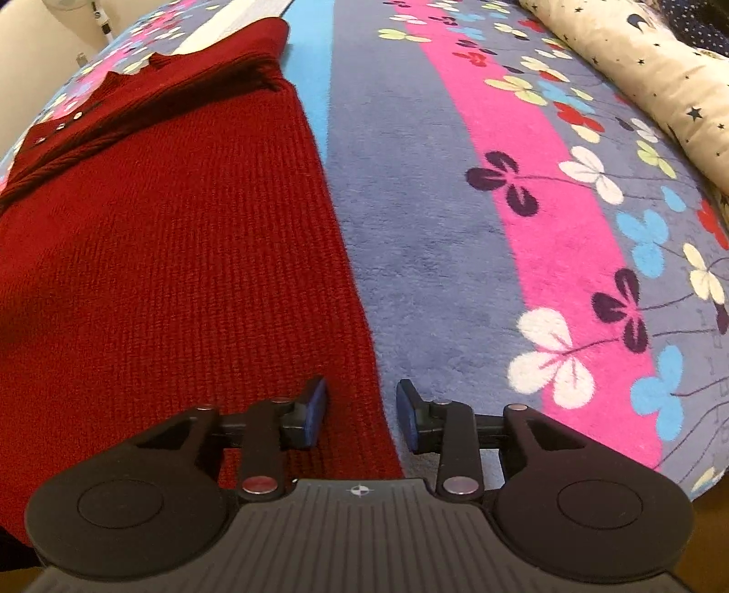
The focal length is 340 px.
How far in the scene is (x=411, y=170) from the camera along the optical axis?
234 mm

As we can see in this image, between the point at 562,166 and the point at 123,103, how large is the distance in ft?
1.46

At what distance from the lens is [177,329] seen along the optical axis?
0.557 ft

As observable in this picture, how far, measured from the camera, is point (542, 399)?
166 millimetres

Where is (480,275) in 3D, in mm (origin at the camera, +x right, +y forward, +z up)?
(72, 196, 18)

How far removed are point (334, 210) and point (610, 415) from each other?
21.3cm

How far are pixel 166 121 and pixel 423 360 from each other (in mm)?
330

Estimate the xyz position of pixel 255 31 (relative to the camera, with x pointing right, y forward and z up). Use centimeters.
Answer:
(-12.6, 29.7, 32.8)

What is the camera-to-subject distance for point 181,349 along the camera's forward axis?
6.34 inches

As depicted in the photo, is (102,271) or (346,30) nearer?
(102,271)

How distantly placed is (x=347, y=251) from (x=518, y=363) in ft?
0.38

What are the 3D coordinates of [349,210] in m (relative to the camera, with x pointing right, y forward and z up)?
(-0.007, 0.217, 0.061)

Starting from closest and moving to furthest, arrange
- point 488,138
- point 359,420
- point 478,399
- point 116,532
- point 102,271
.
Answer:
point 116,532
point 359,420
point 478,399
point 102,271
point 488,138

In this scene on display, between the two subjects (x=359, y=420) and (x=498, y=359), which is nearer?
(x=359, y=420)

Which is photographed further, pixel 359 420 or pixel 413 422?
pixel 359 420

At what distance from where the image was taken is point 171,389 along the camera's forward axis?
0.14m

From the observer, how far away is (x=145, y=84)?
0.29m

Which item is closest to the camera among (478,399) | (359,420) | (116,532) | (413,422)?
(116,532)

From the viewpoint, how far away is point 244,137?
236 millimetres

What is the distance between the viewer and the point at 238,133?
23.9 centimetres

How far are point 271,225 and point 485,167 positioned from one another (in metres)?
0.17

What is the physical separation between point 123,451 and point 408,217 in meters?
0.20

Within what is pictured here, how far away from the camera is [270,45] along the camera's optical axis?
0.914ft
